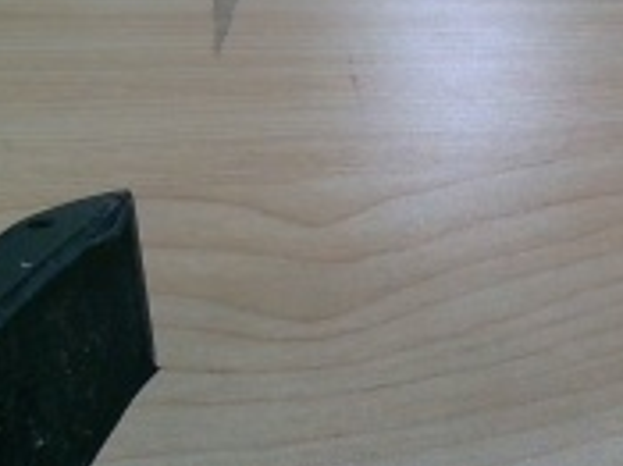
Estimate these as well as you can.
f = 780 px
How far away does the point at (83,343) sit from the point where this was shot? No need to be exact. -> The camera is 0.08m from the point at (83,343).
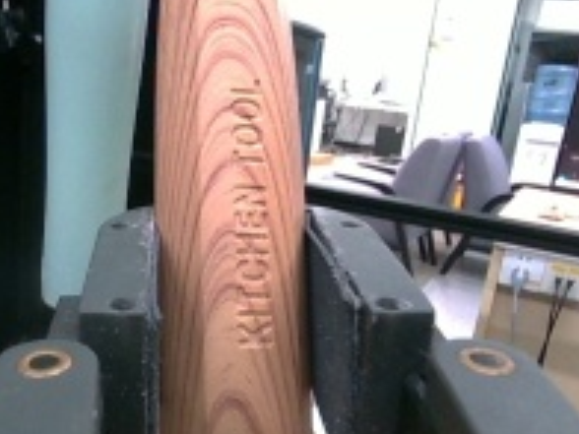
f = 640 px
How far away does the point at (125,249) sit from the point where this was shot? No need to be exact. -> The camera is 0.09m from the point at (125,249).
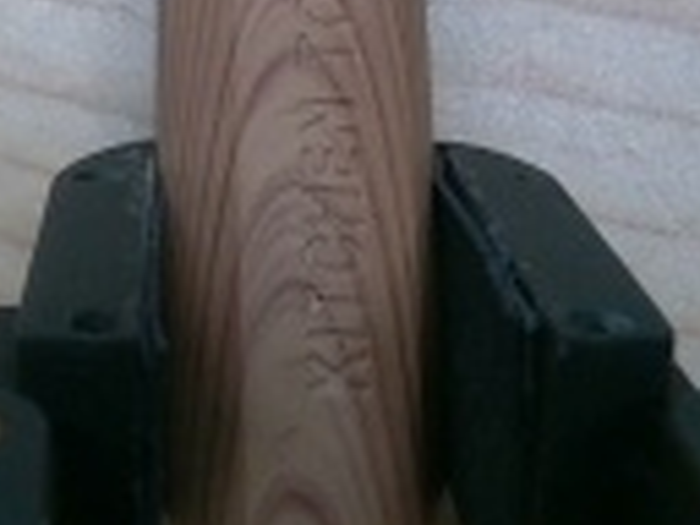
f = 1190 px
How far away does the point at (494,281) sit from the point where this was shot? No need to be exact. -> The camera is 0.08m from the point at (494,281).
